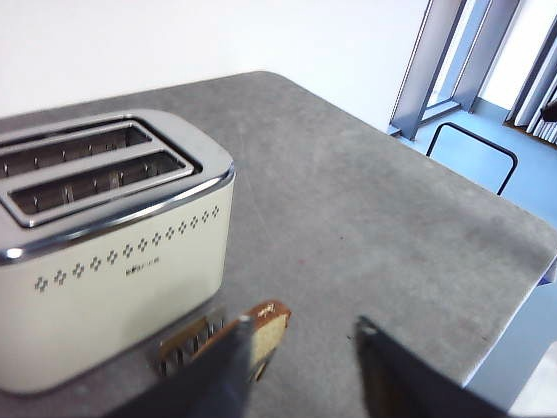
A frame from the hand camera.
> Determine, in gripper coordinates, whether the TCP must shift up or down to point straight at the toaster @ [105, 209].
down
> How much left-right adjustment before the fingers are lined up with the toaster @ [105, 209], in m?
left 0.153
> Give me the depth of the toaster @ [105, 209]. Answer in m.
0.348
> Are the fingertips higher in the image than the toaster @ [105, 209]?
no
